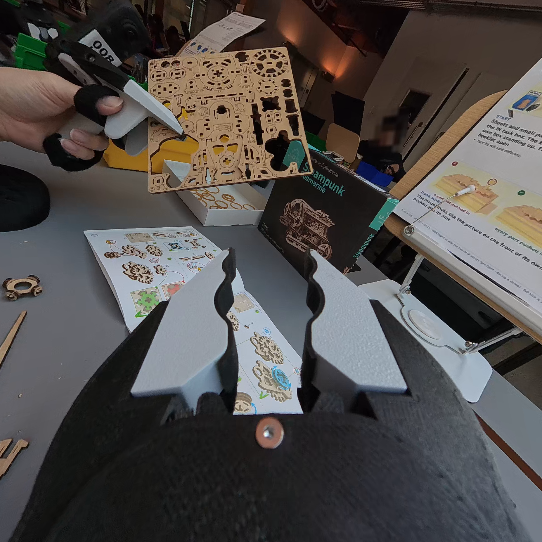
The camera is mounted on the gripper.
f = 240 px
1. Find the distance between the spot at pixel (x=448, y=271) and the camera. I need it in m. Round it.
0.31 m.
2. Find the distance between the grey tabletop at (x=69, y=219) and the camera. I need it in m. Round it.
0.29 m.
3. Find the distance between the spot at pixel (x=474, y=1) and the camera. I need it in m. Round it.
3.17 m.
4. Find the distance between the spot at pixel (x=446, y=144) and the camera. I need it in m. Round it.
0.34 m.
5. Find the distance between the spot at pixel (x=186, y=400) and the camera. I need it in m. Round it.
0.06 m.
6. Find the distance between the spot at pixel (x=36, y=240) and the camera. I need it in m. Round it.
0.25 m.
